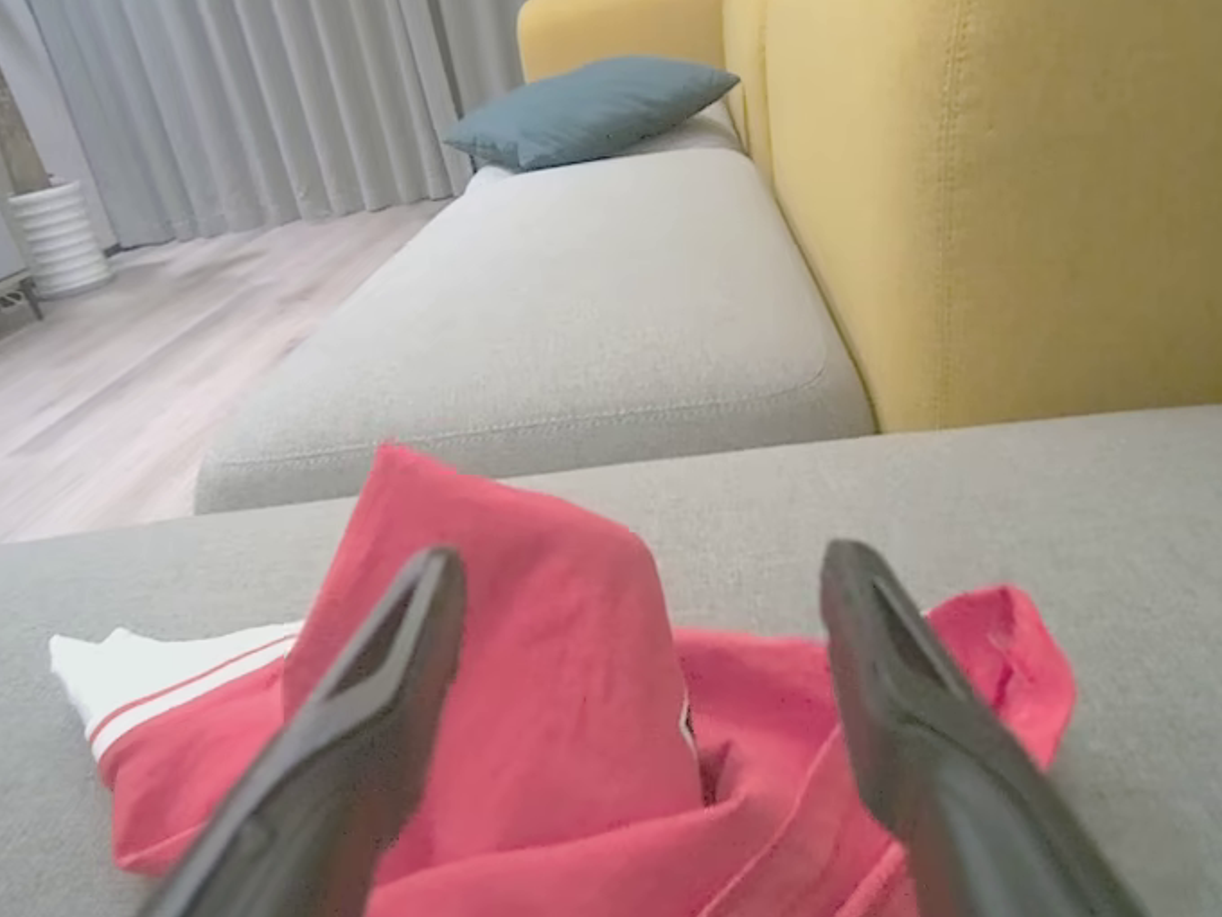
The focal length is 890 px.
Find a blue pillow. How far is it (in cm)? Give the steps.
Position in the image: (568, 119)
Edge pixels: (467, 152), (720, 70)
Apparent size = sqrt((720 - 467)^2 + (152 - 70)^2) = 266 px
Real size: about 53.3 cm
Depth = focal length * real size / apparent size = 890 * 53.3 / 266 = 178.3 cm
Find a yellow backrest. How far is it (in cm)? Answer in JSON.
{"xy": [1088, 60], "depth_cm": 48.1}
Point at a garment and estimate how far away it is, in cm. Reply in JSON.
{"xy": [640, 910], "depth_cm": 17.6}
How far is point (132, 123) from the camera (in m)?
3.68
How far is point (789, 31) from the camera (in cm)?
113.7
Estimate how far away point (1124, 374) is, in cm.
56.3
